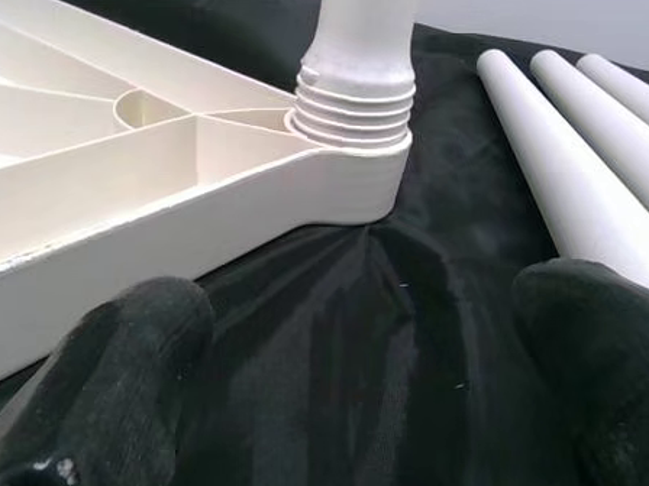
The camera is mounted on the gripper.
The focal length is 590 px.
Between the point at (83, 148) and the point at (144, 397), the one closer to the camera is the point at (144, 397).
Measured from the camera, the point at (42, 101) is 0.25 m away.
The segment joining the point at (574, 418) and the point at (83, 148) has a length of 0.18 m.
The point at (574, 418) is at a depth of 0.08 m.
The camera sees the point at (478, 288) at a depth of 0.23 m.
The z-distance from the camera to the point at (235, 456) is 0.15 m.
